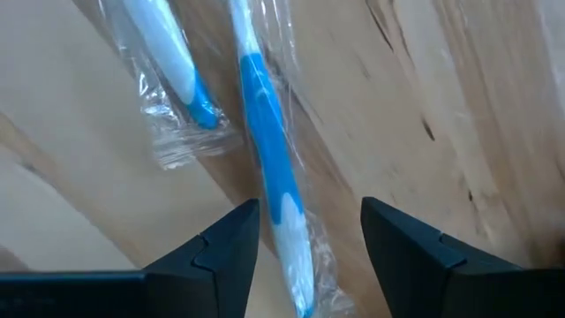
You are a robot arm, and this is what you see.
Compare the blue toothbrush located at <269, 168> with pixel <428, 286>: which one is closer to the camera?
pixel <428, 286>
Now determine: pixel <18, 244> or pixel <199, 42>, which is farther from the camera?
pixel <18, 244>
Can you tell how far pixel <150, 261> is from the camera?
12.1 cm
